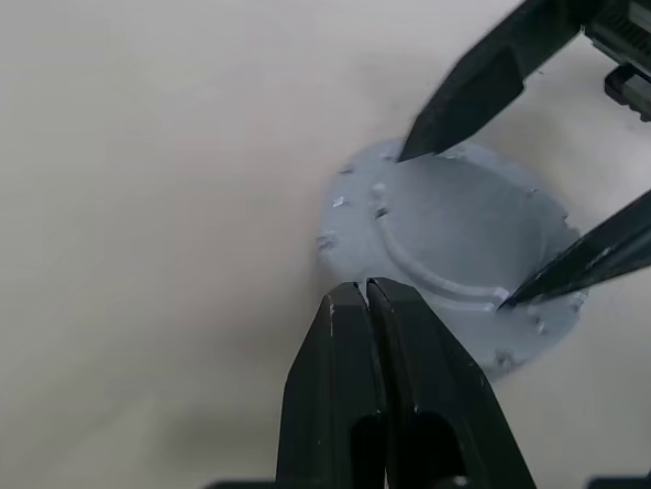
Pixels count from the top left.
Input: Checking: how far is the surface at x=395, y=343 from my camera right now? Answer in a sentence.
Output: The estimated depth of the surface at x=395, y=343 from the camera is 70 mm.
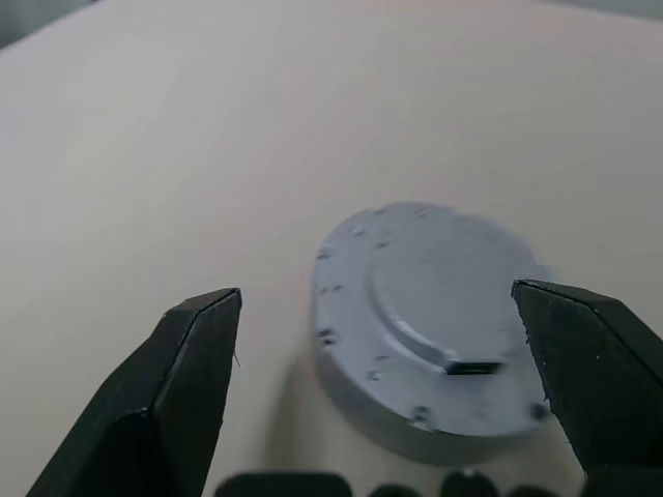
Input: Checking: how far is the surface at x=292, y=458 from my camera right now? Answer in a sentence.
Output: The estimated depth of the surface at x=292, y=458 from the camera is 123 mm.
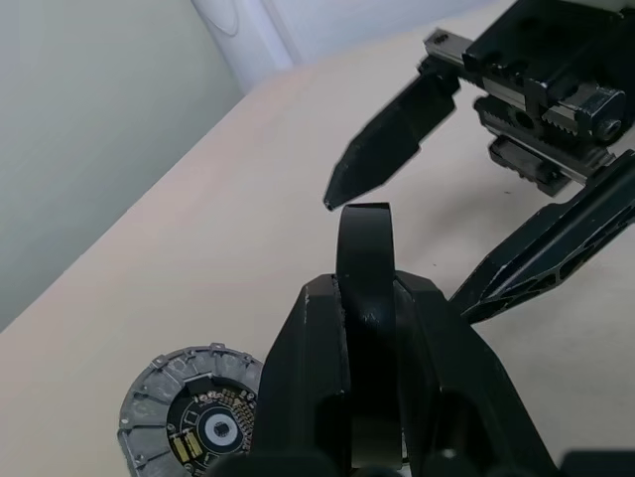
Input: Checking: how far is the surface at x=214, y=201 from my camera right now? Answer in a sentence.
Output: The estimated depth of the surface at x=214, y=201 from the camera is 477 mm.
